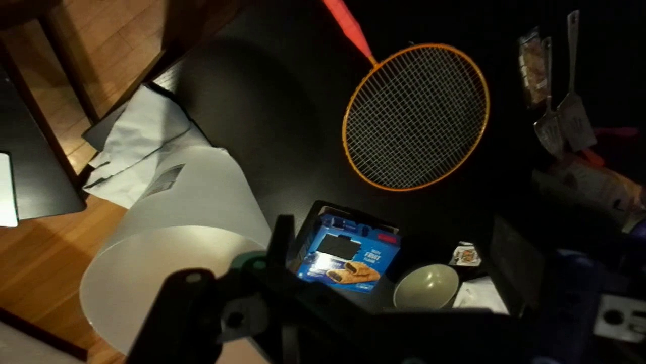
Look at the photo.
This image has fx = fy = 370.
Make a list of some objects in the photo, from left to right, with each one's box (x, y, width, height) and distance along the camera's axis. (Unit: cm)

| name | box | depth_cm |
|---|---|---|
| white lampshade | [80, 147, 191, 206] | 37.5 |
| white napkin | [84, 86, 126, 123] | 60.1 |
| blue snack box | [295, 210, 105, 83] | 79.2 |
| orange racket | [323, 0, 167, 191] | 70.6 |
| small bowl | [393, 264, 66, 45] | 94.1 |
| small white packet | [449, 242, 32, 24] | 92.9 |
| white napkin | [453, 276, 56, 39] | 93.6 |
| plastic food bag | [518, 27, 29, 81] | 69.9 |
| metal spatula | [534, 37, 31, 122] | 78.3 |
| plastic food bag | [548, 154, 97, 69] | 71.4 |
| metal spatula | [558, 10, 39, 142] | 78.2 |

